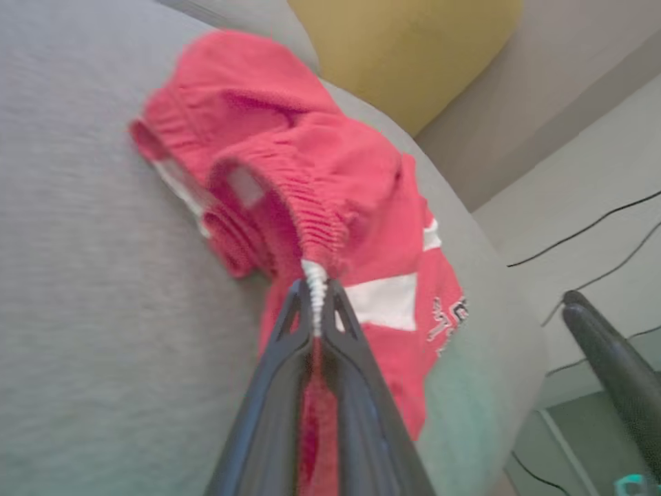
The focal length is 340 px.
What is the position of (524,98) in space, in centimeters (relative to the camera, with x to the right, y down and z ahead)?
(41.9, -32.3, 74.9)

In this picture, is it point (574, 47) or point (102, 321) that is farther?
point (574, 47)

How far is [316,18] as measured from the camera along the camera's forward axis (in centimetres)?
67.5

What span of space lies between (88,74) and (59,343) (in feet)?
0.472

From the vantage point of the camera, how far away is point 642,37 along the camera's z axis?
0.626 meters

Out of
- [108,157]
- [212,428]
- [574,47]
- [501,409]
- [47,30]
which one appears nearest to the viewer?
[212,428]

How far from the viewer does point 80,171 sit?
133mm

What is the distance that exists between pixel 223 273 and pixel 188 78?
0.091m

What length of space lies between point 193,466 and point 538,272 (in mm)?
1075

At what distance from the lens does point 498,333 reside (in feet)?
1.190

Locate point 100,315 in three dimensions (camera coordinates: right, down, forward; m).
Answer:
(-0.079, 0.023, 0.110)

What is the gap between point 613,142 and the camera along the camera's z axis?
853 mm

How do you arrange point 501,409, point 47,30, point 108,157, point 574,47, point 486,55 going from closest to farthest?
point 108,157
point 47,30
point 501,409
point 574,47
point 486,55

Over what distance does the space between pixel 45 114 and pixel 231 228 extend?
0.093 meters

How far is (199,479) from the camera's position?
0.106 meters

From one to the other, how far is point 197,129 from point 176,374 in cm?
10.4

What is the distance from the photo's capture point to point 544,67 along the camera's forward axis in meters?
0.722

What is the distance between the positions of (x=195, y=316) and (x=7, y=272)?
0.063 metres

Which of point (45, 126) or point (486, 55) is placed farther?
point (486, 55)

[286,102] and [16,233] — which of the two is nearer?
[16,233]

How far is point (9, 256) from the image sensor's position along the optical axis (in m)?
0.100

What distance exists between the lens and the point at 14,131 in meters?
0.123

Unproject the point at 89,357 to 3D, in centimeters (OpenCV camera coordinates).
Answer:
(-7.7, 3.5, 10.1)
